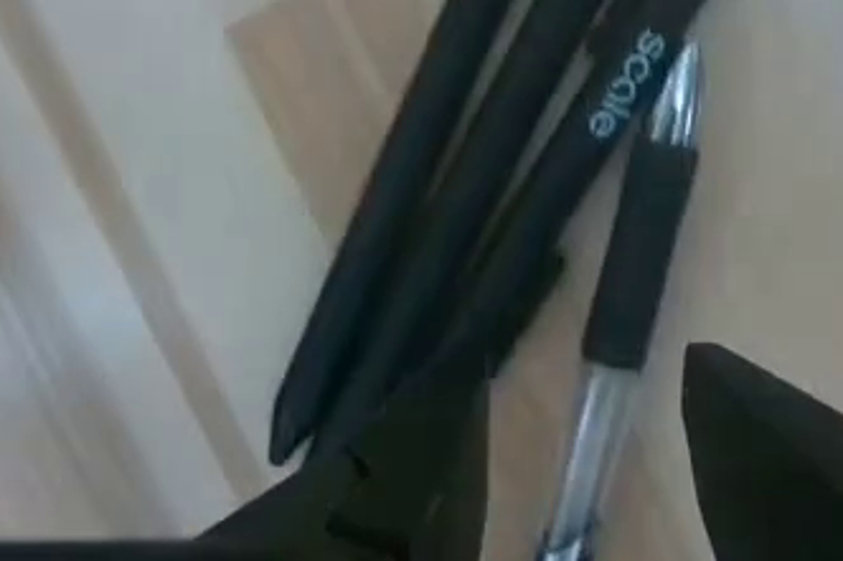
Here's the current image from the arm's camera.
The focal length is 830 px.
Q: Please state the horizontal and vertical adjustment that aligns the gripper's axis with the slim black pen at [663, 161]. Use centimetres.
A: Right 1.4 centimeters; up 1.9 centimeters
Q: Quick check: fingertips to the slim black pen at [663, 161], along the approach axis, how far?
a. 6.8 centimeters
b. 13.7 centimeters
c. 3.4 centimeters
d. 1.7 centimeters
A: c
